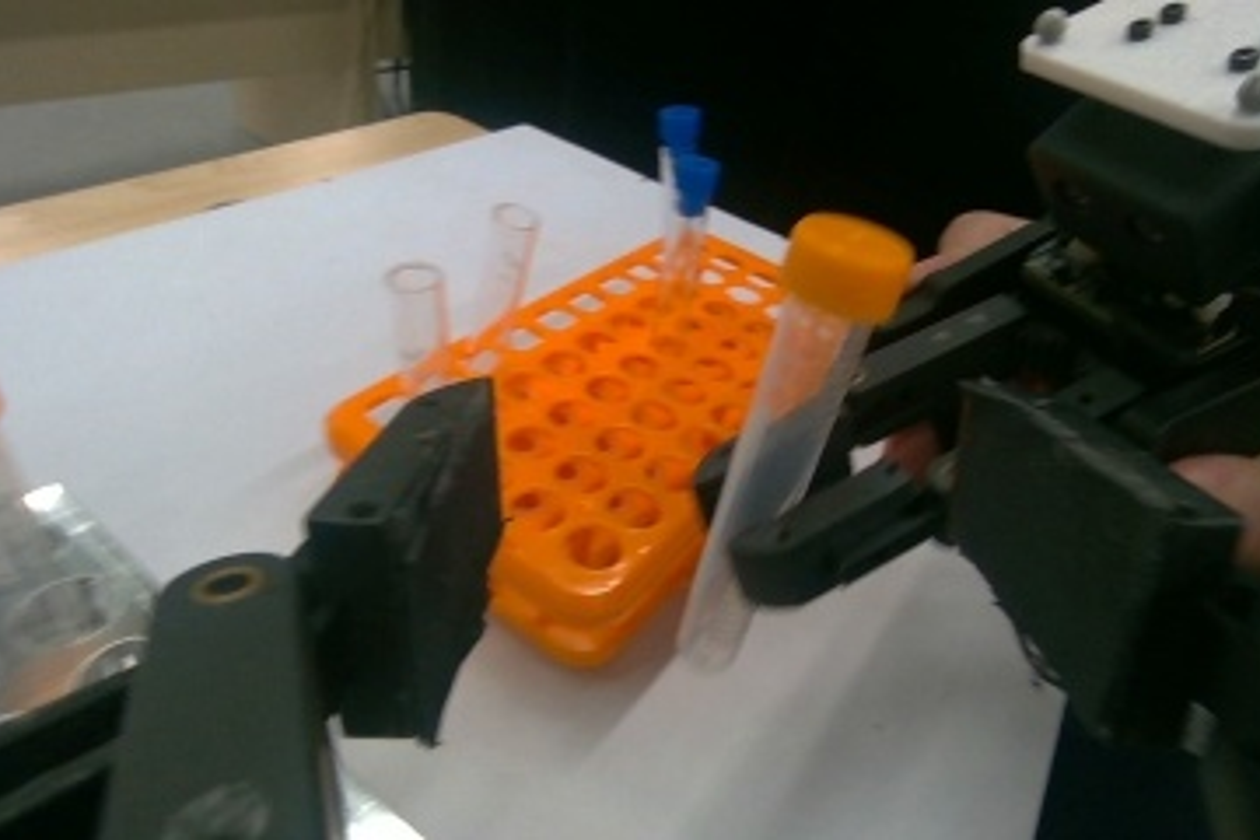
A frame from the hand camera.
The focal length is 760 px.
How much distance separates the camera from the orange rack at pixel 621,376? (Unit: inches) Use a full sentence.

Looking through the camera, the orange rack at pixel 621,376 is about 12.0 in away.

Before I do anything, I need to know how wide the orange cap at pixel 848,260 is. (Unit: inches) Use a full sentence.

The width across the orange cap at pixel 848,260 works out to 0.8 in.

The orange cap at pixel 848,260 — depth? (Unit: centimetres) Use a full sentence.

The z-distance from the camera to the orange cap at pixel 848,260 is 12.4 cm.

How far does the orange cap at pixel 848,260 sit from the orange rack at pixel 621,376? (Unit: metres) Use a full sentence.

Measured in 3D, the distance from the orange rack at pixel 621,376 to the orange cap at pixel 848,260 is 0.186 m.

